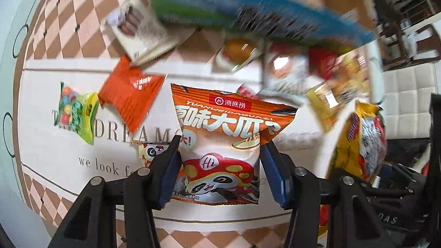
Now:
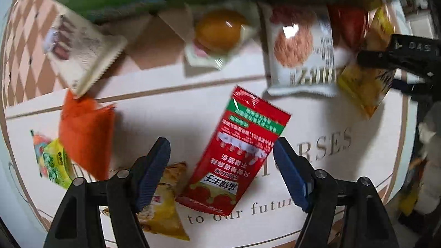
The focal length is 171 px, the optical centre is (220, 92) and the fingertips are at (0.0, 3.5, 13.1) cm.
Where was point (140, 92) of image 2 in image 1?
[178, 74]
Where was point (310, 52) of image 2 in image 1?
[291, 73]
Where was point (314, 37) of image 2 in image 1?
[295, 64]
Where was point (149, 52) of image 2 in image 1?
[191, 51]
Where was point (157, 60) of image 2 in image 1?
[196, 57]
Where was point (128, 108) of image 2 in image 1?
[166, 83]
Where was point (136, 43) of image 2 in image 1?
[183, 43]
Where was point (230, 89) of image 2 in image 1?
[237, 85]
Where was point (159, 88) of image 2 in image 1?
[192, 75]
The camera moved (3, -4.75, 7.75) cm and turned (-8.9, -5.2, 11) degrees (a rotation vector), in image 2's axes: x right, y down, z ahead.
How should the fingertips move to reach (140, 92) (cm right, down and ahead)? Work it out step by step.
In image 1: (178, 74)
Lens distortion: too large to triangulate
Depth ≈ 13.8 cm
Right of the camera ≈ -7.0 cm
Down from the camera ≈ 0.0 cm
Offset = (right, down, depth) − fingertips = (-7.0, 0.0, 13.8) − (0.0, 3.5, 13.1) = (-7.0, -3.5, 0.7) cm
Is that point where the fingertips would close? no
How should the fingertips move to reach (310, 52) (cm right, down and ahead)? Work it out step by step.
In image 1: (291, 73)
Lens distortion: significant, but it mostly cancels in the depth
Without the rotation = (291, 73) rotated by (8.9, 5.2, -11) degrees = (305, 28)
Disparity in y = 28 − 52 = -24 px
Pixels from centre = 28 − 92 = -64 px
Depth = (focal length × move down − pixels from centre × move ahead) ÷ disparity = (171 × (-4.75) − (-64) × 7.75) ÷ (-24) = (-812.25 − (-496)) ÷ (-24) = -316.25 ÷ (-24) = 13.2 cm
Right of the camera ≈ 7.9 cm
Down from the camera ≈ -3.5 cm
Offset = (right, down, depth) − fingertips = (7.9, -3.5, 13.2) − (0.0, 3.5, 13.1) = (7.9, -7.0, 0.1) cm
Is that point where the fingertips would close? no
